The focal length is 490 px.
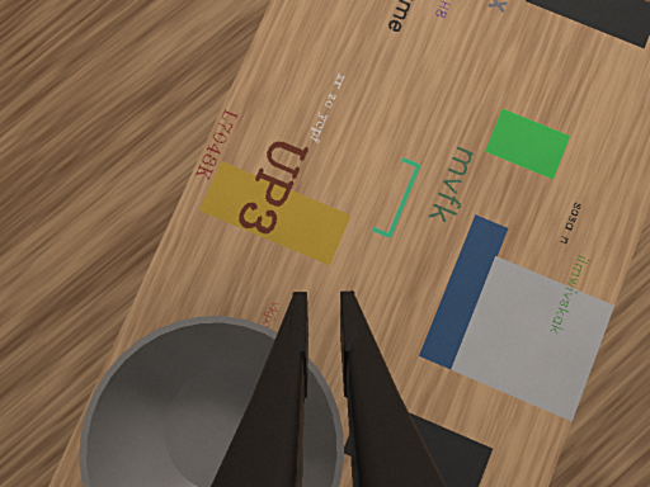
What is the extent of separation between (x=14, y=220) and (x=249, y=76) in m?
0.139

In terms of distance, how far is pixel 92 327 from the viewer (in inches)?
9.54

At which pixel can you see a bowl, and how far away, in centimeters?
(193,409), 23.5 centimeters

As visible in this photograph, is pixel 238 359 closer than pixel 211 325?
No

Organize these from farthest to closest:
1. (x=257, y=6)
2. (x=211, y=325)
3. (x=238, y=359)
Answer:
(x=257, y=6), (x=238, y=359), (x=211, y=325)

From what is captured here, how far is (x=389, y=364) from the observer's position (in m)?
0.241

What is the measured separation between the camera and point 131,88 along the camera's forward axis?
0.254 m

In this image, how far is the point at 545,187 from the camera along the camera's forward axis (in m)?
0.250

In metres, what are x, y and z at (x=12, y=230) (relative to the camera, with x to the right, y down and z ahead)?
(-0.158, -0.007, 0.246)

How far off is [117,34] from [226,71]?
61 millimetres

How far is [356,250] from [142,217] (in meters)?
0.109

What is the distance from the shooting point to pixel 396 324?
0.797 feet

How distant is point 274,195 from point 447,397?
13.2cm

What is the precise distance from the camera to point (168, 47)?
0.256m

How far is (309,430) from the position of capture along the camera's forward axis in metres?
0.226

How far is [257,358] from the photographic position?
0.758ft

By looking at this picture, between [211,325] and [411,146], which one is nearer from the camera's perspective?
[211,325]

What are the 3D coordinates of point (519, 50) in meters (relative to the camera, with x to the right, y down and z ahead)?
(0.102, -0.101, 0.256)
